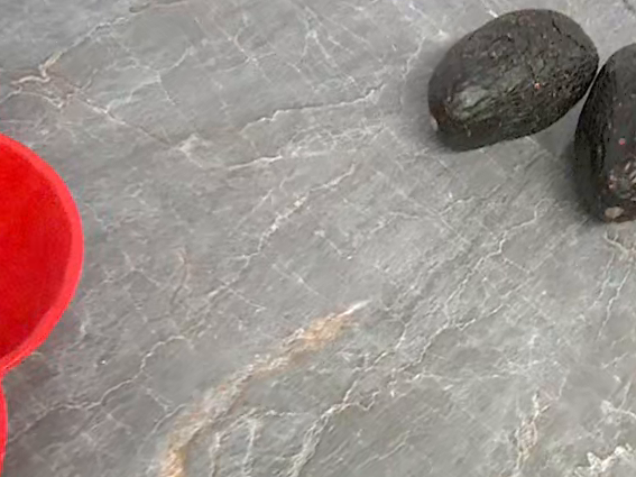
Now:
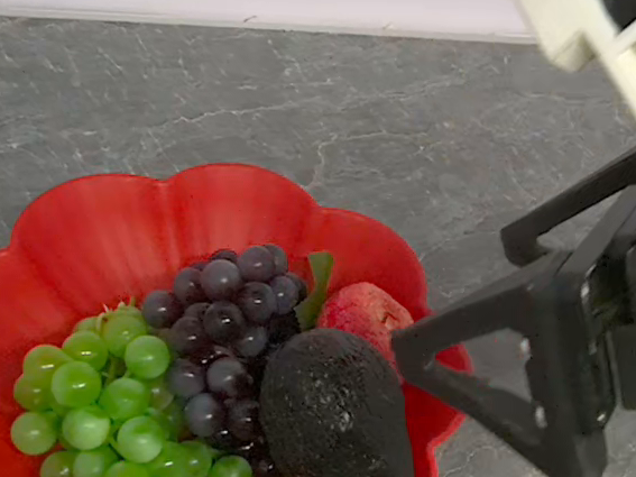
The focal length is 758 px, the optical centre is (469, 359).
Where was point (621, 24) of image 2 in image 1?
moved
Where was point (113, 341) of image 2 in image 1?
out of view
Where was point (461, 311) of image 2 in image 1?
moved
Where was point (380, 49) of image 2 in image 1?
out of view
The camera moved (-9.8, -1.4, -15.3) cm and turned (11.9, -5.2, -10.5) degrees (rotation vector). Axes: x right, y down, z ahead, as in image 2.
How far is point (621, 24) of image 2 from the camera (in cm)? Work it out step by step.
In image 1: it moved, so can't triangulate
Depth by eye ~ 19.6 cm
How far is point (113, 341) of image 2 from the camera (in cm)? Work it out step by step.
In image 1: out of view, so can't triangulate
Depth by eye ~ 34.5 cm
